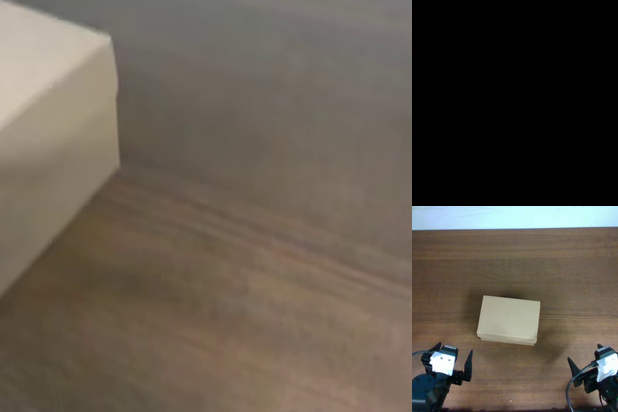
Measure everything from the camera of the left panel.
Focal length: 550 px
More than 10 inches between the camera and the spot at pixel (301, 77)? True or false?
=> True
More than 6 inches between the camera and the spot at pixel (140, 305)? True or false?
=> True
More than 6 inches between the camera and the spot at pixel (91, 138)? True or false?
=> True
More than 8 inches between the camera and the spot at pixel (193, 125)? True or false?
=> True
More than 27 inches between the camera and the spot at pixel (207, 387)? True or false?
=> False
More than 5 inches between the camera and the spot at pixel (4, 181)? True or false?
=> True
